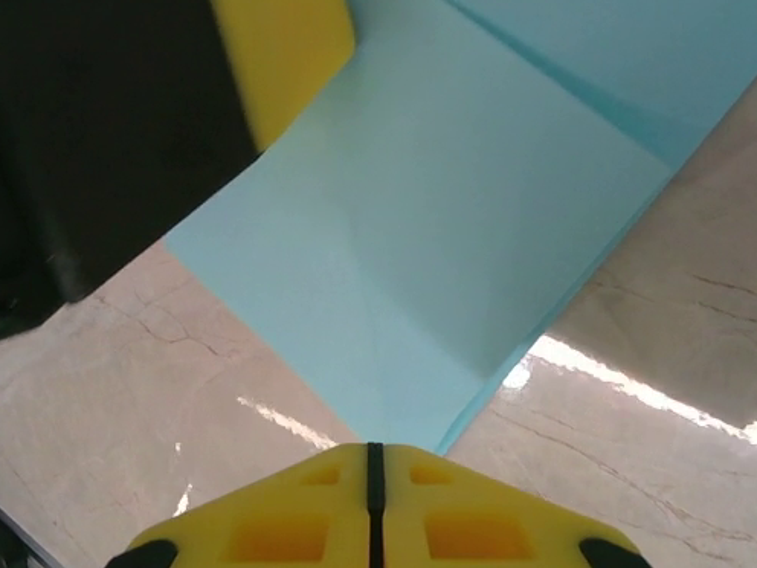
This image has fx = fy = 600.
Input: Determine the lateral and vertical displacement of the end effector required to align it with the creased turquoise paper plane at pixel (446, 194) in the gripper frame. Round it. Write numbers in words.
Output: right: one centimetre; up: three centimetres
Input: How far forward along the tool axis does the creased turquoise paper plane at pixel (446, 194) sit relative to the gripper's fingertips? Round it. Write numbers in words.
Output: four centimetres
